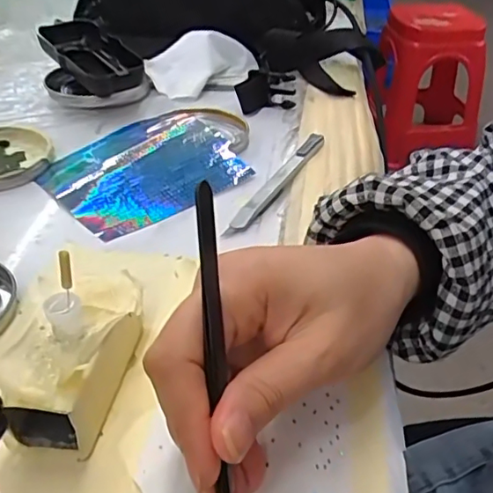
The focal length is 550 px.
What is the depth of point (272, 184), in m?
0.378
